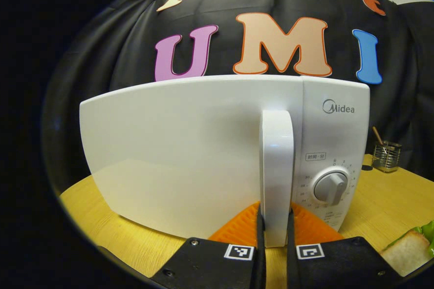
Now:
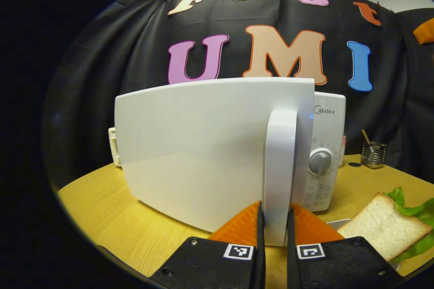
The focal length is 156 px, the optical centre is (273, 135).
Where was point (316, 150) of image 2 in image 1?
[326, 170]
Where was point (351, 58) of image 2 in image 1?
[358, 48]
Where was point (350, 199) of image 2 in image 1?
[363, 216]
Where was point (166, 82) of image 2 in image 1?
[154, 80]
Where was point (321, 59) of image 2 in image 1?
[324, 48]
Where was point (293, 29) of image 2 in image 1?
[291, 16]
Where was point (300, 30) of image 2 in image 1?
[299, 16]
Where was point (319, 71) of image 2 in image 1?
[322, 61]
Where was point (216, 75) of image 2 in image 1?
[204, 69]
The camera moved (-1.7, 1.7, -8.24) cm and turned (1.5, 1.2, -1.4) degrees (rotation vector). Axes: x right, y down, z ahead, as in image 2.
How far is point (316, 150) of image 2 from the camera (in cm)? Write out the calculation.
Same point in image 1: (326, 170)
Lens distortion: too large to triangulate
Estimated depth ≈ 21.9 cm
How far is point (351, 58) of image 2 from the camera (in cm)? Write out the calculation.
Same point in image 1: (358, 48)
Lens distortion: too large to triangulate
Estimated depth ≈ 55.9 cm
